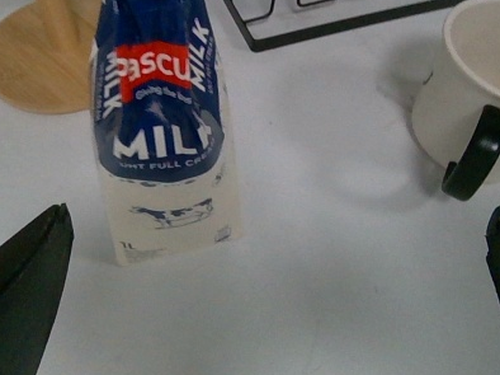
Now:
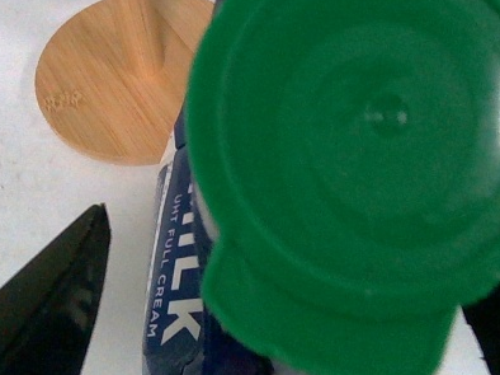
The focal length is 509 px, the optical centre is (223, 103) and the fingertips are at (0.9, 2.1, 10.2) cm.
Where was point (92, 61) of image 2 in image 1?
[24, 48]
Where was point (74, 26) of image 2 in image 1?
[5, 26]
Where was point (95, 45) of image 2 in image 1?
[24, 36]
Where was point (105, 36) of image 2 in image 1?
[32, 30]
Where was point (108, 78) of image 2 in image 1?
[39, 57]
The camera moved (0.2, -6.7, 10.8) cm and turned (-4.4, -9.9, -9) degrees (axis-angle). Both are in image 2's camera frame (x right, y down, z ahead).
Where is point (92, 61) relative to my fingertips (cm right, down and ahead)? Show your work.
Same point in image 1: (24, 48)
Lens distortion: small
Without the rotation = (24, 48) rotated by (4.4, 9.9, 9) degrees = (131, -11)
Disparity in y = -11 - 61 = -72 px
Pixels from centre = -11 - 103 = -114 px
Depth = (focal length * move down - pixels from centre * move ahead) / disparity = (509 * (-6.7) - (-114) * 10.8) / (-72) = (-3410.3 - (-1231.2)) / (-72) = -2179.1 / (-72) = 30.3 cm
Right of the camera = (x - centre x) * depth / focal length = (92 - 223) * 30.3 / 509 = -7.8 cm
Down from the camera = (y - centre y) * depth / focal length = (61 - 103) * 30.3 / 509 = -2.5 cm
Offset = (right, down, depth) - fingertips = (-7.8, -2.5, 30.3) - (0.9, 2.1, 10.2) = (-8.7, -4.6, 20.1) cm
Between the fingers? no
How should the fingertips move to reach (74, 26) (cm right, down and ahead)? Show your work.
Same point in image 1: (5, 26)
Lens distortion: small
Without the rotation = (5, 26) rotated by (4.4, 9.9, 9) degrees = (117, -35)
Disparity in y = -35 - 26 = -61 px
Pixels from centre = -35 - 103 = -138 px
Depth = (focal length * move down - pixels from centre * move ahead) / disparity = (509 * (-6.7) - (-138) * 10.8) / (-61) = (-3410.3 - (-1490.4)) / (-61) = -1919.9 / (-61) = 31.5 cm
Right of the camera = (x - centre x) * depth / focal length = (74 - 223) * 31.5 / 509 = -9.2 cm
Down from the camera = (y - centre y) * depth / focal length = (26 - 103) * 31.5 / 509 = -4.8 cm
Offset = (right, down, depth) - fingertips = (-9.2, -4.8, 31.5) - (0.9, 2.1, 10.2) = (-10.1, -6.9, 21.3) cm
Between the fingers? no
